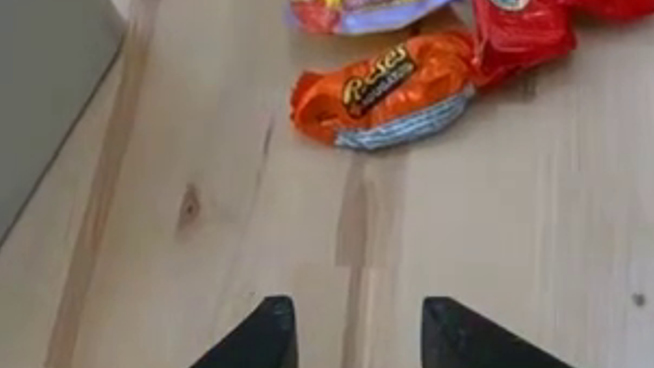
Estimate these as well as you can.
With zero at the image's left edge, would a horizontal ruler reading at the red candy seen at 518,11 exceed one at the orange candy wrapper?
(1) no (2) yes
(2)
Would moving the red candy seen at 518,11 leftward in the camera view bring it horizontally closer to the orange candy wrapper?
(1) no (2) yes
(2)
With y growing downward, would a filter keeping objects whose y is greater than the y of the orange candy wrapper keep the red candy seen at 518,11?
(1) yes (2) no
(2)
